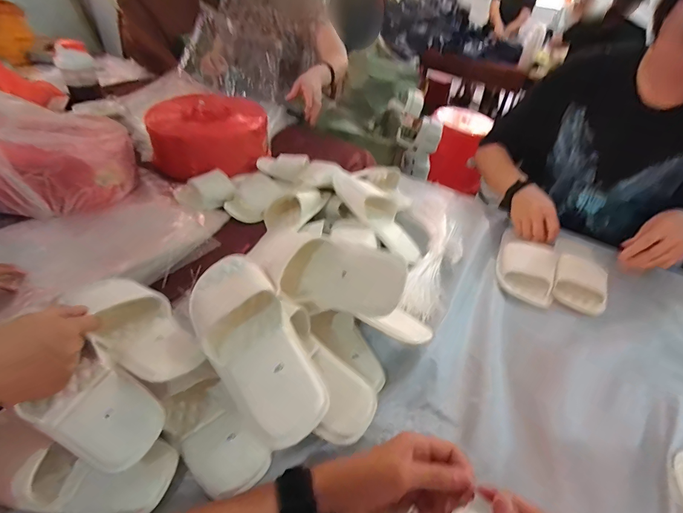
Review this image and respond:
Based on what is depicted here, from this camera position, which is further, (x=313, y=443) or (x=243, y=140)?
(x=243, y=140)

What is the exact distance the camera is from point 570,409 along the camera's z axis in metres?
0.50

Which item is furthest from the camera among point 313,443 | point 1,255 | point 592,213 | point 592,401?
point 592,213

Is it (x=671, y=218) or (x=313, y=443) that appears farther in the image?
(x=671, y=218)

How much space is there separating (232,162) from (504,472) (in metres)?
0.84

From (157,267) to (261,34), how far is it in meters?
1.07

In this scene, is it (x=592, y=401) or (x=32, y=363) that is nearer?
(x=32, y=363)

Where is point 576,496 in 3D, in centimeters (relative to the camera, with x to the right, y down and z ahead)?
(28.0, 28.7, 42.3)

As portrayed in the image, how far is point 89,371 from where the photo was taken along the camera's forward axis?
402 mm

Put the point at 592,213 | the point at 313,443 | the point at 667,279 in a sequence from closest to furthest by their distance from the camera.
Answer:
the point at 313,443 → the point at 667,279 → the point at 592,213

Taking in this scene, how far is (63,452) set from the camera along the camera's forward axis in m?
0.39

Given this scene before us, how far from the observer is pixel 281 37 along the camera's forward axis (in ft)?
4.30

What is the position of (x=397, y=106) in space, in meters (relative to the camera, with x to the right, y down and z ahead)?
(0.245, -0.655, 1.551)

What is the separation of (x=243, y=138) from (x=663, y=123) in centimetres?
109.7

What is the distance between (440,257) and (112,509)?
60.7 cm

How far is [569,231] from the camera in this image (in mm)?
918

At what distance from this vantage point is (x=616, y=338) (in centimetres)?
60.0

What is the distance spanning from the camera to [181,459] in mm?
398

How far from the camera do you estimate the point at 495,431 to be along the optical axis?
0.46 metres

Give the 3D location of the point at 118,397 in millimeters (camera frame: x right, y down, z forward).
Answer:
(-246, 155, 390)

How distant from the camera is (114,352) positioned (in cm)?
41.3

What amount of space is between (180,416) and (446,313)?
41.9 centimetres

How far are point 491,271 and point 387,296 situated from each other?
13.50 inches
